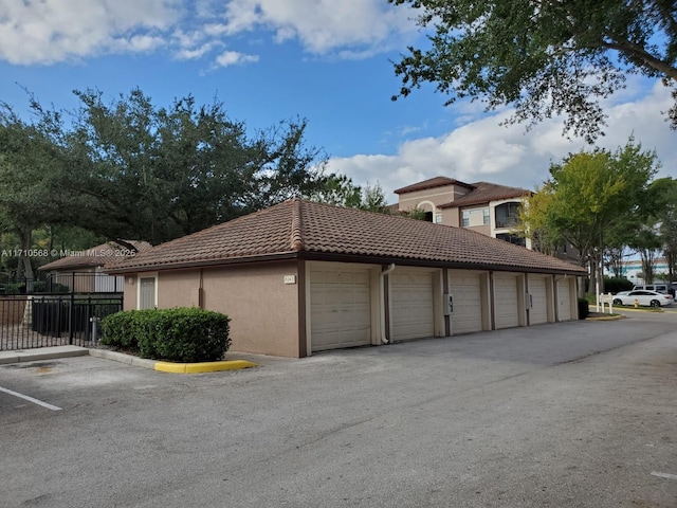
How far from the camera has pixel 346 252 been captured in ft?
41.0

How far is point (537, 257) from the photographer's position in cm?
2491

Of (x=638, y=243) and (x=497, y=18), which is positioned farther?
(x=638, y=243)

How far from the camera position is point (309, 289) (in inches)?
476

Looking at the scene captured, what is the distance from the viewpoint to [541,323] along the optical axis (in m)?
23.0

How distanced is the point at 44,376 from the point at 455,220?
4705 cm

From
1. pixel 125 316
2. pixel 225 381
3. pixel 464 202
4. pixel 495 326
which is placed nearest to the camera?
pixel 225 381

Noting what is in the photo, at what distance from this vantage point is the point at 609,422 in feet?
19.7

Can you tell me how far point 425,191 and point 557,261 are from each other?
30669mm

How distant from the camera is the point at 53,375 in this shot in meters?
9.91

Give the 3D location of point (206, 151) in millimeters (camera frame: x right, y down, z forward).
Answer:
(-5628, -4362, 21094)

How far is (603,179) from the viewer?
35.5m

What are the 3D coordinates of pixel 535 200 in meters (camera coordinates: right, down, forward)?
(16.30, -4.41, 40.78)

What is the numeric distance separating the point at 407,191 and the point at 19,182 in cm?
4435

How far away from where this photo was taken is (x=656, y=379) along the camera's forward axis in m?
8.97

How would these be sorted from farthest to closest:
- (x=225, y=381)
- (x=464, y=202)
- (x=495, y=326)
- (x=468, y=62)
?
(x=464, y=202)
(x=495, y=326)
(x=468, y=62)
(x=225, y=381)

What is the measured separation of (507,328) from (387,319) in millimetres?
7772

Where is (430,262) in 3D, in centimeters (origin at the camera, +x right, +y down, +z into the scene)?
(281, 28, 1515)

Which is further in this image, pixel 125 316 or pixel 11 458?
pixel 125 316

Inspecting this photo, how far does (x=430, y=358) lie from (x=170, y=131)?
48.8ft

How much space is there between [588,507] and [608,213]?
38.1m

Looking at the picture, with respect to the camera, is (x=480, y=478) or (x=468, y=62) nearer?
(x=480, y=478)

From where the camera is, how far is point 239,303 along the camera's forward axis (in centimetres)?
1323
